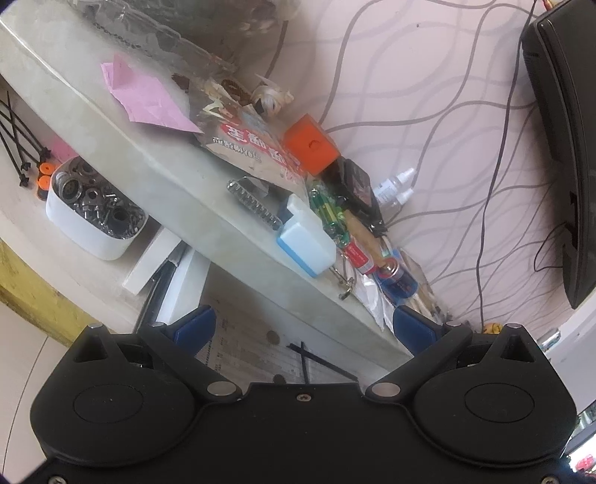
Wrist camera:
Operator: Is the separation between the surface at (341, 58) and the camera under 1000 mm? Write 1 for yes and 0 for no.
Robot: 1
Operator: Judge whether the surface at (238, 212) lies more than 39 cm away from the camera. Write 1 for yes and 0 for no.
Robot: 0
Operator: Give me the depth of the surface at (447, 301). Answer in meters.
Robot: The depth is 0.810 m.
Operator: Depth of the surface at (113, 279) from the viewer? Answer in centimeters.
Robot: Looks like 21.8 cm.
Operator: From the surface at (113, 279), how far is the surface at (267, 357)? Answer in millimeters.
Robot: My estimate is 189 mm.
